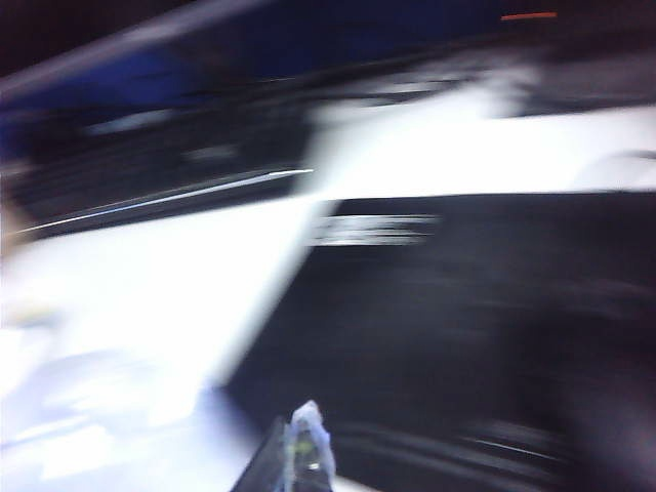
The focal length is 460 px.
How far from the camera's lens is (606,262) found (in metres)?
0.246

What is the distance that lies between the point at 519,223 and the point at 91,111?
1.899 feet

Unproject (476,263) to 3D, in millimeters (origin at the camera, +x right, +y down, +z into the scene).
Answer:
(84, 12, 277)

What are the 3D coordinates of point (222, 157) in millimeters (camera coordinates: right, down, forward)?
(-102, -80, 430)

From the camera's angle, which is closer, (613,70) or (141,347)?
(141,347)

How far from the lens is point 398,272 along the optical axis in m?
0.294

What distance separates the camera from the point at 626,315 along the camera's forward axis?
0.720 feet

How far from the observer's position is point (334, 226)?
0.357 metres

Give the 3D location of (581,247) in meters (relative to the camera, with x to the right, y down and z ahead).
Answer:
(0.137, 0.002, 0.260)

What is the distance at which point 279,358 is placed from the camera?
274 mm

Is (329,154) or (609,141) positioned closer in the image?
(609,141)

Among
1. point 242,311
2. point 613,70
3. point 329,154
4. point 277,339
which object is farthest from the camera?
point 329,154

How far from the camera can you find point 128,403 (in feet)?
0.948

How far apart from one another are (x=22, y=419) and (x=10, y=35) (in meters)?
0.361

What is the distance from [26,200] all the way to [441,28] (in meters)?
0.509

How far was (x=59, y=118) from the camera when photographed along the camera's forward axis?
62.5 centimetres

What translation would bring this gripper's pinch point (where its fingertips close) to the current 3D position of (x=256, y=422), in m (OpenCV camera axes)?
(-0.032, 0.057, 0.150)

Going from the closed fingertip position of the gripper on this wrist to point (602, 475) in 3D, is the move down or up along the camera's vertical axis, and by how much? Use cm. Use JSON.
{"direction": "down", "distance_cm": 4.8}

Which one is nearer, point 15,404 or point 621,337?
point 621,337

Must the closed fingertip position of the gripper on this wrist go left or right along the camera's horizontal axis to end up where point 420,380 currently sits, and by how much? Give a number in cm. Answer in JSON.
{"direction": "right", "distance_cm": 5.2}

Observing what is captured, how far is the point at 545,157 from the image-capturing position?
1.103ft

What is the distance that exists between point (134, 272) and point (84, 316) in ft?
0.171

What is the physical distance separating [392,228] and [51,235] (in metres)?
0.405

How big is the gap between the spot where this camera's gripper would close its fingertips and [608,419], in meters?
0.150

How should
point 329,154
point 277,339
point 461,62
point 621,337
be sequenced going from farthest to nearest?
point 461,62 > point 329,154 > point 277,339 > point 621,337

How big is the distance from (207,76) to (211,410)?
40.5cm

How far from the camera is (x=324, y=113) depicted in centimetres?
43.9
